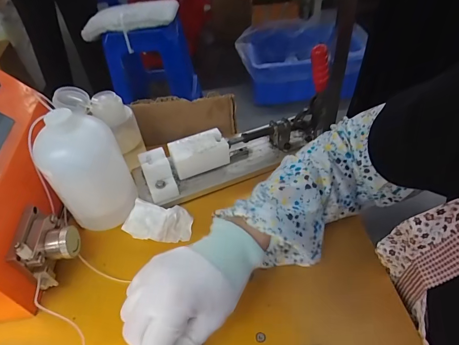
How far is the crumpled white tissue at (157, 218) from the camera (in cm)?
37.9
